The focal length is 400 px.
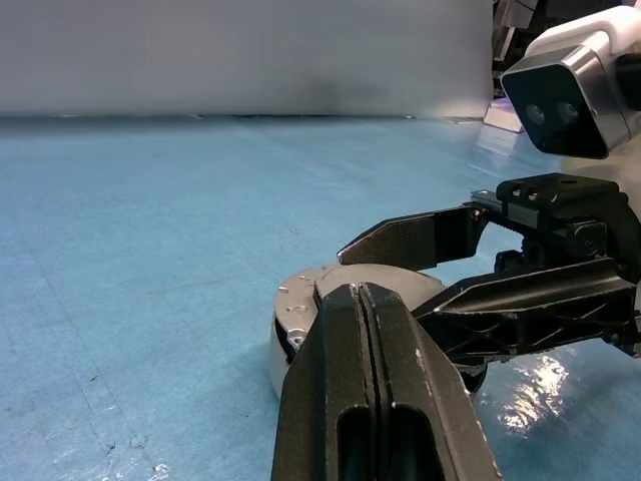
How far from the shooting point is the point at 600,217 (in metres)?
0.137

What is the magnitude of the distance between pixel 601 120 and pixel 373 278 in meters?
0.091

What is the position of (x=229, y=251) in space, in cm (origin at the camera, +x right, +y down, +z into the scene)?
(-6.5, 0.6, 28.2)

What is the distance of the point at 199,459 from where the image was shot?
152mm

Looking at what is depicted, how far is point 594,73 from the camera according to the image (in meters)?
0.122

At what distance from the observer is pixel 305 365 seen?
0.072 metres

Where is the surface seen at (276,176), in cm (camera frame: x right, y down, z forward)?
(-4.8, -7.3, 43.4)

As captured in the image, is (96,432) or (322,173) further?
(322,173)

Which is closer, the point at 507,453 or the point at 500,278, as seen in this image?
the point at 500,278

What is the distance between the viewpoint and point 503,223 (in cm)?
16.9

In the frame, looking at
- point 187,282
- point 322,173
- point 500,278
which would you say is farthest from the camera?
point 322,173

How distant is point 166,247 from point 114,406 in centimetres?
12.7

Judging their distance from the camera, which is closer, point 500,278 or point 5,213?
point 500,278

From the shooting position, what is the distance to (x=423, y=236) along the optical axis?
6.63 inches

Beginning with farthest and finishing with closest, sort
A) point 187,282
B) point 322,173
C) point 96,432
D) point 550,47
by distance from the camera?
point 322,173, point 187,282, point 96,432, point 550,47

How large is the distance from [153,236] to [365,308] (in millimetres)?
237

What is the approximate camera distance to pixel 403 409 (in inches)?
2.38

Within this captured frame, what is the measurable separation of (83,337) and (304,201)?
0.771ft

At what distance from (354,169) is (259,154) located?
0.119m

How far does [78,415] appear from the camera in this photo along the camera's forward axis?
0.521 ft

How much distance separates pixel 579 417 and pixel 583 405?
11 mm

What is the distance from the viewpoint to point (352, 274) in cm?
14.1

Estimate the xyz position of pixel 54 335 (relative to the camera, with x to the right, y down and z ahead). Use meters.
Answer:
(-0.130, 0.045, 0.191)
